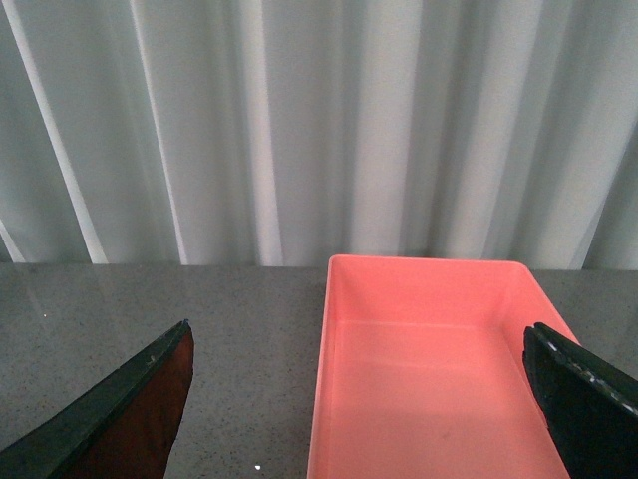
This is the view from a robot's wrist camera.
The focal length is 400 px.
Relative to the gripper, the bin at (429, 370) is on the right.
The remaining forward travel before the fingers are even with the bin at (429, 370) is 10.2 inches.
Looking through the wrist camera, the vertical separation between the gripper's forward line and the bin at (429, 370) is 11.7 inches down.
